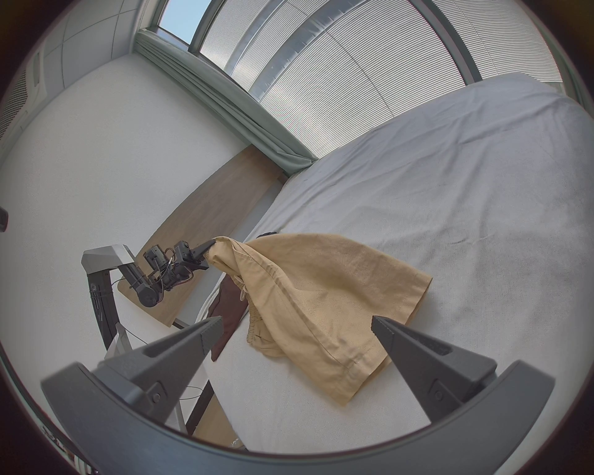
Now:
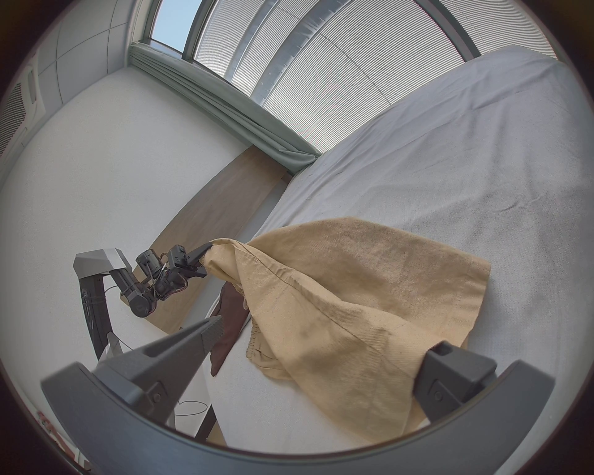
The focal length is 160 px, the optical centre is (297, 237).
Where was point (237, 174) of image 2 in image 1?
[235, 172]
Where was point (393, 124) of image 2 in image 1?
[386, 143]
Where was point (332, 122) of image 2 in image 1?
[330, 129]
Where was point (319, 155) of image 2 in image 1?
[315, 160]
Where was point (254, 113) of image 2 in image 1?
[255, 112]
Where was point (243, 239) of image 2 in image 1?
[239, 237]
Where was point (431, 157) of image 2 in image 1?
[410, 187]
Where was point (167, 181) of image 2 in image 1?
[167, 175]
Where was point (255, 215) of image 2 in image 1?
[250, 213]
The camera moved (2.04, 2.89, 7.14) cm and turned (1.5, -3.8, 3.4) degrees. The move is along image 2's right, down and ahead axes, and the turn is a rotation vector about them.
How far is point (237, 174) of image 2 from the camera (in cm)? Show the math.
In image 1: (235, 172)
Lens distortion: small
Corrected for the turn = (235, 172) rotated by (-1.5, 3.8, -3.4) degrees = (244, 182)
Disparity in y = 182 - 174 = 8 px, too small to triangulate
Depth by eye ~ 113.2 cm
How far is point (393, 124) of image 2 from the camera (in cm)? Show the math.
In image 1: (386, 143)
Lens distortion: too large to triangulate
Depth by eye ~ 47.0 cm
